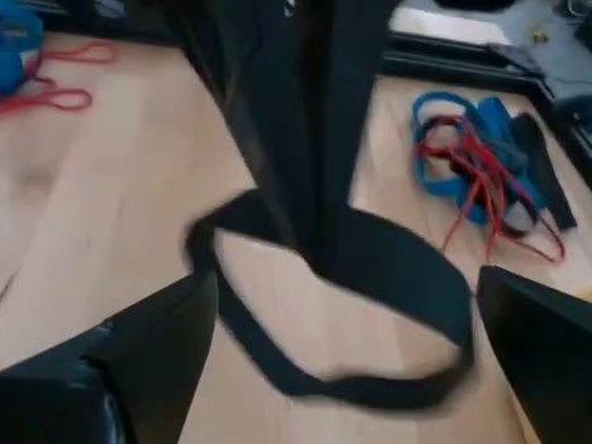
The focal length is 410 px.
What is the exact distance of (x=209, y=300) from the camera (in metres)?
0.101

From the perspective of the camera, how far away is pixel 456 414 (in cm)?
23.8

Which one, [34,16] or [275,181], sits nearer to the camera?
[275,181]

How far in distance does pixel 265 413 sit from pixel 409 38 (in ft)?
1.472

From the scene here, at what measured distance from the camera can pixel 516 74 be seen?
0.482 metres

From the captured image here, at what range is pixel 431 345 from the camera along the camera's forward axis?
0.862ft

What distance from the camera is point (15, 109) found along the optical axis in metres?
0.331

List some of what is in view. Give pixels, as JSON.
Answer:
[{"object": "band", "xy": [334, 309]}]

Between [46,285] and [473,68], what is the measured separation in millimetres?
482

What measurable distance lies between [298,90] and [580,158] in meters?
0.447

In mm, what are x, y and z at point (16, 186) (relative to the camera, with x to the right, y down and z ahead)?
(-195, -24, 285)

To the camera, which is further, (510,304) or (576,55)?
(576,55)

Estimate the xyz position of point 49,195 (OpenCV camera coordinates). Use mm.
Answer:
(-172, -18, 285)

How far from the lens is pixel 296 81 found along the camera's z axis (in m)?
0.080

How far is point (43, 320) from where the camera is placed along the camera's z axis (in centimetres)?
23.2

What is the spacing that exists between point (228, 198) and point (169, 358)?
0.238 meters

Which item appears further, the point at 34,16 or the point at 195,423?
the point at 34,16

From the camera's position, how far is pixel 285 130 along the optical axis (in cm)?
8.0
